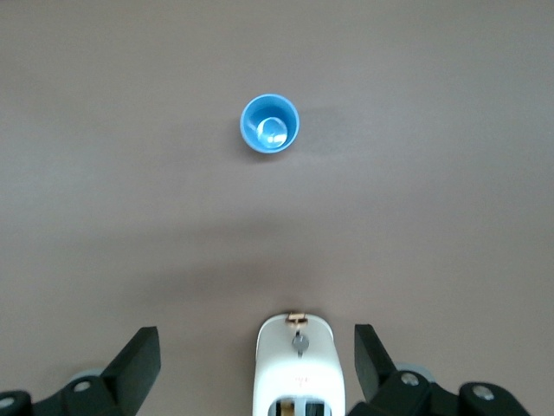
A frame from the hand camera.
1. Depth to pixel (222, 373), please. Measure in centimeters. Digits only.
63.2
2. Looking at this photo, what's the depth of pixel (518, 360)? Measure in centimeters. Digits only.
61.7
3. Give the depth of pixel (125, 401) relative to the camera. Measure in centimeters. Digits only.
11.9
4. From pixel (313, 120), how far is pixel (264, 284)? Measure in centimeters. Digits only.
30.7
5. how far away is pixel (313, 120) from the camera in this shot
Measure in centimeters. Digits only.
58.3
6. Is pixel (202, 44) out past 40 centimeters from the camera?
Yes.
